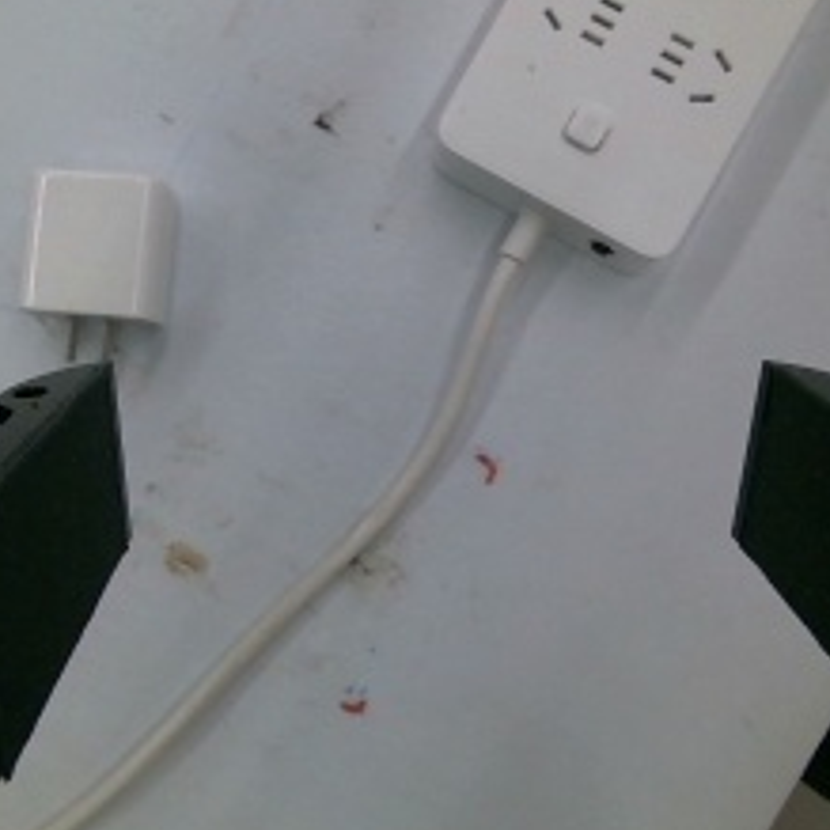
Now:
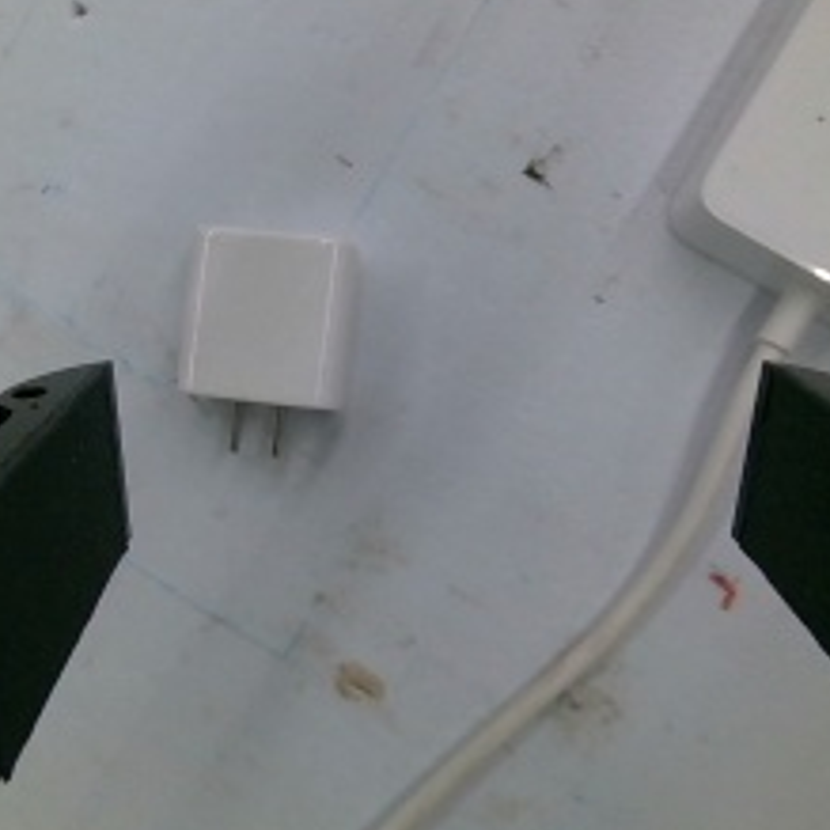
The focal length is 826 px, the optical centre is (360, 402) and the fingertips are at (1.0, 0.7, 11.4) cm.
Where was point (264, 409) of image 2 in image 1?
[96, 324]
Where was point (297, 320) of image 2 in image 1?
[118, 246]
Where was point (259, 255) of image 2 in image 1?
[88, 194]
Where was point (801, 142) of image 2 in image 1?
[516, 86]
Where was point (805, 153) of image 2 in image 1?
[520, 96]
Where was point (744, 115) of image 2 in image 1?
[471, 66]
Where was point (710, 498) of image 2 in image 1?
[465, 388]
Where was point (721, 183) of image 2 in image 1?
[454, 122]
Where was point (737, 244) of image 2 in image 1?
[476, 174]
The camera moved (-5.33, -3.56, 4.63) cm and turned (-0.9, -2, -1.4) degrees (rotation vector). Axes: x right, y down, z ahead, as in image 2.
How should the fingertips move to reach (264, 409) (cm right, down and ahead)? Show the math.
In image 1: (96, 324)
Lens distortion: small
With the camera's turn undone = (96, 324) rotated by (0.9, 2, 1.4) degrees = (129, 306)
Shift in x = 129 - 264 = -135 px
Pixels from centre = 129 - 360 = -231 px
Depth = (focal length * move right - pixels from centre * move ahead) / shift = (826 * (-5.33) - (-231) * 4.63) / (-135) = (-4402.58 - (-1069.53)) / (-135) = -3333.05 / (-135) = 24.7 cm
Right of the camera = (x - centre x) * depth / focal length = (264 - 360) * 24.7 / 826 = -2.9 cm
Down from the camera = (y - centre y) * depth / focal length = (409 - 402) * 24.7 / 826 = 0.2 cm
Offset = (right, down, depth) - fingertips = (-2.9, 0.2, 24.7) - (1.0, 0.7, 11.4) = (-3.9, -0.5, 13.3) cm
Is that point where the fingertips would close? no
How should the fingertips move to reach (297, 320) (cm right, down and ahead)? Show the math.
In image 1: (118, 246)
Lens distortion: small
With the camera's turn undone = (118, 246) rotated by (0.9, 2, 1.4) degrees = (152, 229)
Shift in x = 152 - 297 = -145 px
Pixels from centre = 152 - 360 = -208 px
Depth = (focal length * move right - pixels from centre * move ahead) / shift = (826 * (-5.33) - (-208) * 4.63) / (-145) = (-4402.58 - (-963.04)) / (-145) = -3439.54 / (-145) = 23.7 cm
Right of the camera = (x - centre x) * depth / focal length = (297 - 360) * 23.7 / 826 = -1.8 cm
Down from the camera = (y - centre y) * depth / focal length = (320 - 402) * 23.7 / 826 = -2.4 cm
Offset = (right, down, depth) - fingertips = (-1.8, -2.4, 23.7) - (1.0, 0.7, 11.4) = (-2.8, -3.1, 12.3) cm
Is that point where the fingertips would close? no
